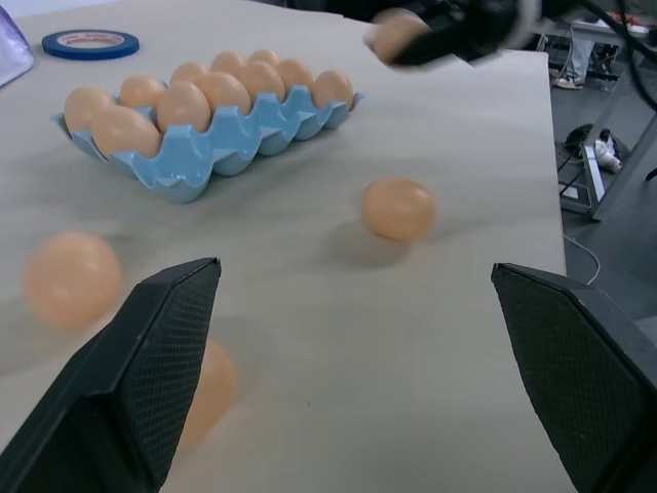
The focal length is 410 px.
Which one is closer to the lens, the surface at (350, 265) or the surface at (307, 179), in this image? -> the surface at (350, 265)
Is it the case that the surface at (211, 136) is closer to the camera than the surface at (27, 349)? Return a boolean. -> false
For the surface at (314, 118) and the surface at (530, 259), whose distance to the camera is larger? -> the surface at (314, 118)
Depth estimate for the surface at (298, 224), please. (Unit: inches) -> roughly 10.5 in
